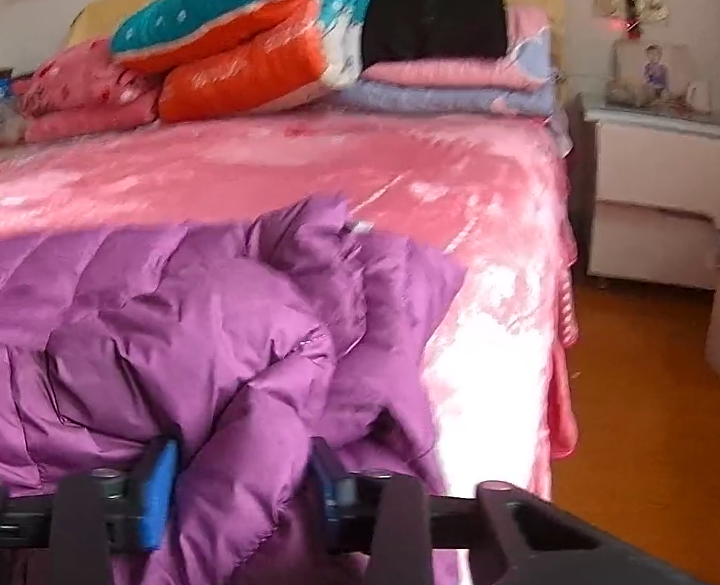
**Which of the spot at pixel (259,148) and the nightstand at pixel (682,198) is the camera farther from?**
the nightstand at pixel (682,198)

**Camera-to-spot at pixel (342,135) range?**
1035 mm

**What's nearer the camera in this picture, the spot at pixel (533,337) or the spot at pixel (121,166)?**
the spot at pixel (533,337)

**How far apart are the nightstand at pixel (682,198) and the spot at pixel (478,114) in real space, point to point?**
537 mm

**What is the distance between the camera and the spot at pixel (478,114)?**
1204 mm

**What's the range from the camera to the spot at pixel (489,73)?**
1149 mm

